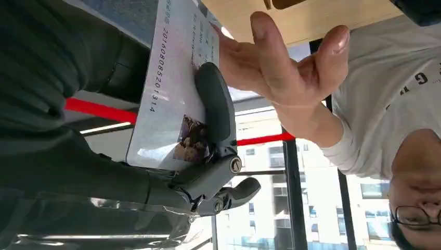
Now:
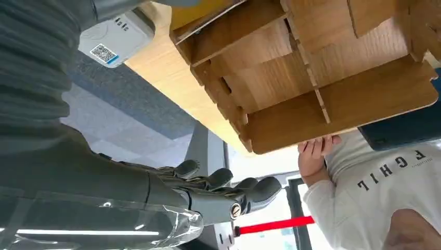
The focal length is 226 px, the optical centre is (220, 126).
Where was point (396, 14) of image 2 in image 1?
out of view
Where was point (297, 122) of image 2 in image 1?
out of view
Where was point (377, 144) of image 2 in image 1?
[425, 16]
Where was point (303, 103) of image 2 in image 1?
out of view
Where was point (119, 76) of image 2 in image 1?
out of view
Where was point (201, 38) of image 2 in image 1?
out of view
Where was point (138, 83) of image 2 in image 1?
out of view
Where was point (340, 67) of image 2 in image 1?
out of view
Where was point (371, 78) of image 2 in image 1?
out of view
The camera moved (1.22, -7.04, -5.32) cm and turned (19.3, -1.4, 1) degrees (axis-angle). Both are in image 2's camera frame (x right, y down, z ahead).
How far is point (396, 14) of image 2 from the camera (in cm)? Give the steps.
In image 1: out of view, so can't triangulate
Depth: about 20.6 cm
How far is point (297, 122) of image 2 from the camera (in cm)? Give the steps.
In image 1: out of view, so can't triangulate
Depth: about 27.2 cm
